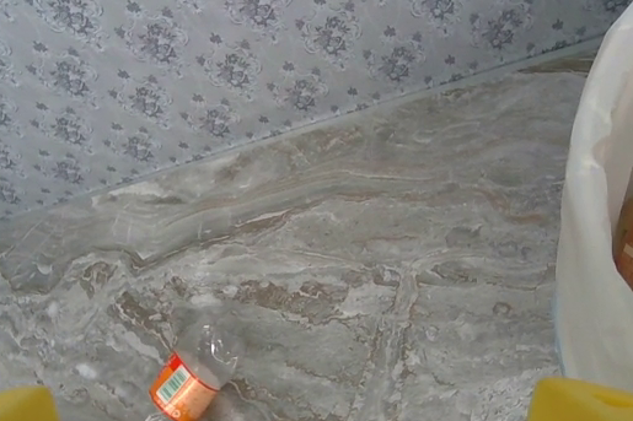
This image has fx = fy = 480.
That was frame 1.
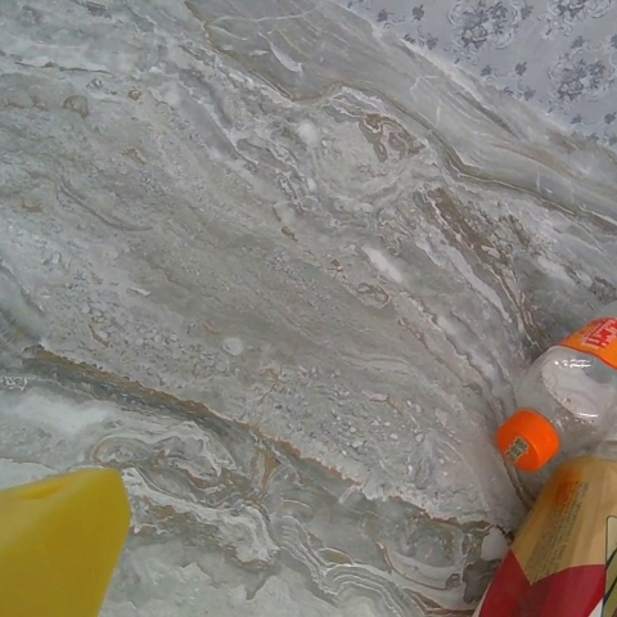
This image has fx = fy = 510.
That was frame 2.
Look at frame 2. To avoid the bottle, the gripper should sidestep left.
